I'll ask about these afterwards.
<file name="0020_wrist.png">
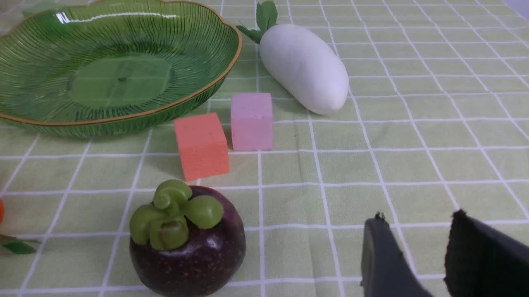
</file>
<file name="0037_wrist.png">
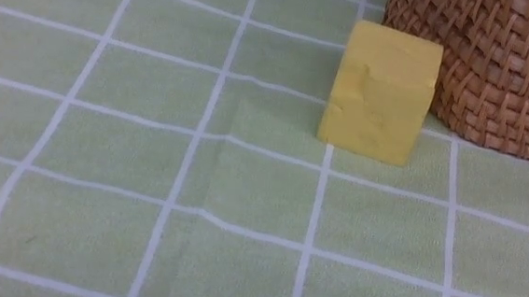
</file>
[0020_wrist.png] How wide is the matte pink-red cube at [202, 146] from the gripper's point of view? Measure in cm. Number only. 3.5
